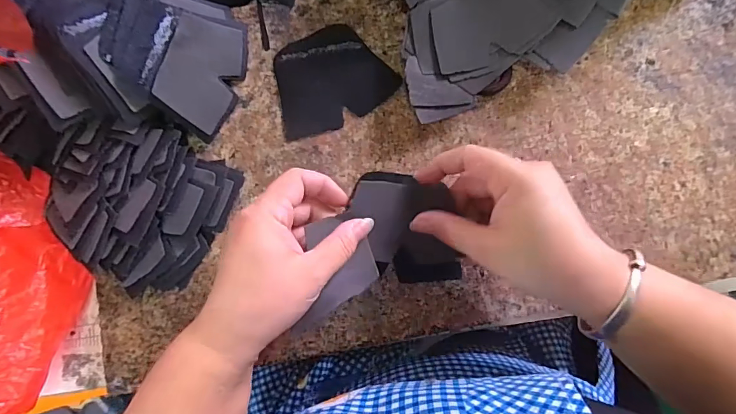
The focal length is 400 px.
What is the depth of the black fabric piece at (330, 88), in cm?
33.2
